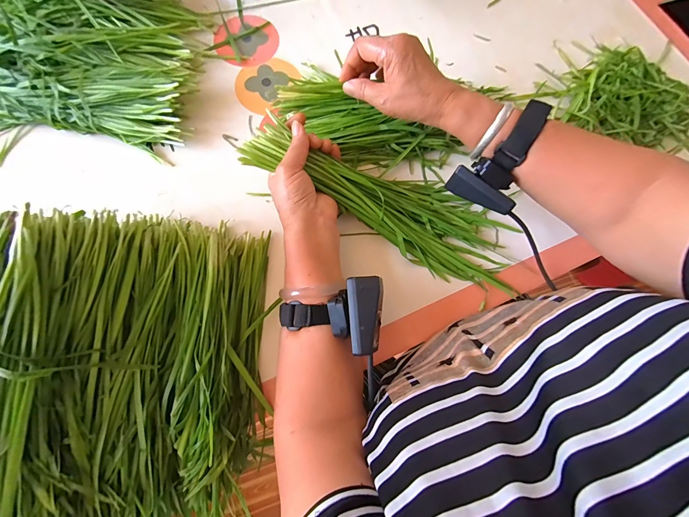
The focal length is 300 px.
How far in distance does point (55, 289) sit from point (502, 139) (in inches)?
16.41

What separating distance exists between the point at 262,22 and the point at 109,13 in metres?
0.202

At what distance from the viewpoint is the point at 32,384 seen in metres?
0.236

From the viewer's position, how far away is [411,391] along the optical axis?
0.797 ft

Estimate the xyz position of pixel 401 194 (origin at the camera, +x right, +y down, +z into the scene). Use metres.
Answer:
(0.069, -0.077, 0.369)

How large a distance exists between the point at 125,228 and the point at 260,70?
30.3 cm

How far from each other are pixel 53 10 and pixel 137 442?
55.8 centimetres

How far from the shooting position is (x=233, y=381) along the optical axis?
0.309 m

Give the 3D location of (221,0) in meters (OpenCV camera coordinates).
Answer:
(-0.192, -0.404, 0.477)

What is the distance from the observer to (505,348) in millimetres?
254

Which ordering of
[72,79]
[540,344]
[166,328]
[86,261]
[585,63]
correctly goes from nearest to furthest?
[540,344] → [86,261] → [166,328] → [72,79] → [585,63]

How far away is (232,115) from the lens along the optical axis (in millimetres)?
416

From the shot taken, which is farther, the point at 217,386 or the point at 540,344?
the point at 217,386

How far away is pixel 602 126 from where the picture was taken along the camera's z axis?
16.24 inches

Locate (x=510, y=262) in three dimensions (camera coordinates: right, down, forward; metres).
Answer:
(0.201, 0.005, 0.370)

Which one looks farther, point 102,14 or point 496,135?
point 102,14

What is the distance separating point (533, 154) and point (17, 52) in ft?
2.054

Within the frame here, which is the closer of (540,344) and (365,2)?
(540,344)

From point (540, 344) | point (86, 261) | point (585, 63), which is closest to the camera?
point (540, 344)

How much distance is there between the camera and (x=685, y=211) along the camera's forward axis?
229 millimetres

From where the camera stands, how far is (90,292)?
262mm

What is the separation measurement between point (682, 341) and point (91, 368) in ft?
1.366

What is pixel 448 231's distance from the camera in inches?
14.41
